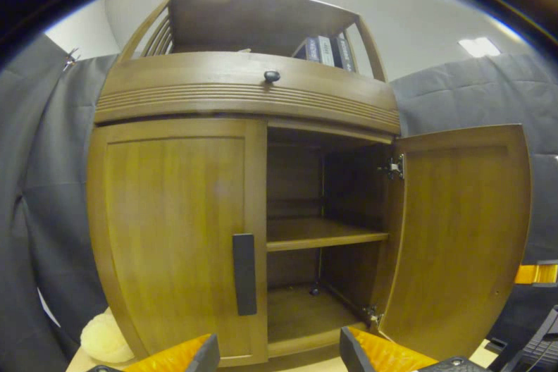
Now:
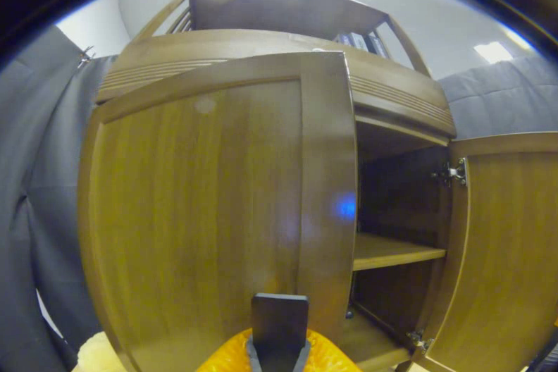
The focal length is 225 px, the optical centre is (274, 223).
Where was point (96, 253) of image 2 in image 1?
[130, 213]
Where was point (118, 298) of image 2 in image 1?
[143, 240]
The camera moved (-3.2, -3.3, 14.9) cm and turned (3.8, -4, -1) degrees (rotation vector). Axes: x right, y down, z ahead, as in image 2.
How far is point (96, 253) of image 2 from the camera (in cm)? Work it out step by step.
Match in image 1: (130, 213)
Lens distortion: too large to triangulate
Depth by eye ≈ 16.1 cm
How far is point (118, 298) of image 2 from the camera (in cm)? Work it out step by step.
Match in image 1: (143, 240)
Lens distortion: too large to triangulate
Depth by eye ≈ 16.4 cm
